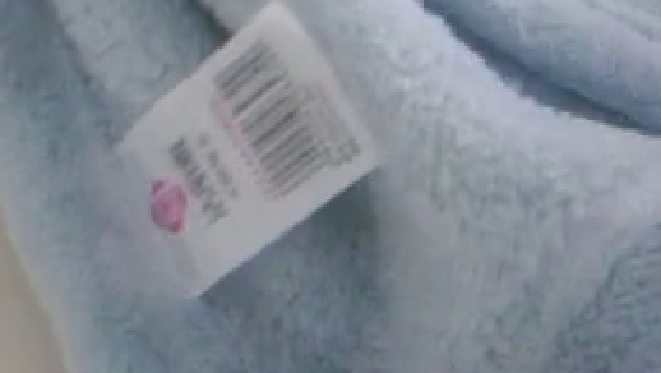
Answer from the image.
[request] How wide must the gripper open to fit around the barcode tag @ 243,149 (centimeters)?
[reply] The barcode tag @ 243,149: about 3.8 cm.
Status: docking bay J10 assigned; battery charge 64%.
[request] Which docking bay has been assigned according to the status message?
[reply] Bay J10
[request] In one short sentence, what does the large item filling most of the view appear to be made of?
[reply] It appears to be made of a soft, fluffy fabric.
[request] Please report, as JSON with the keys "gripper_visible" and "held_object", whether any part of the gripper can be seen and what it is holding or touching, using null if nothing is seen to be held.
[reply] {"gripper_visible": false, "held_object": null}
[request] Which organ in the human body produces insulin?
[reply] The pancreas
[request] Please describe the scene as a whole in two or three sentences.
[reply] The photo is a blurry close view of pale blue, plush material lying in loose folds. A white label with a barcode, some illegible dark print and a pink mark rests against it. A small area of beige is visible at the lower left edge.
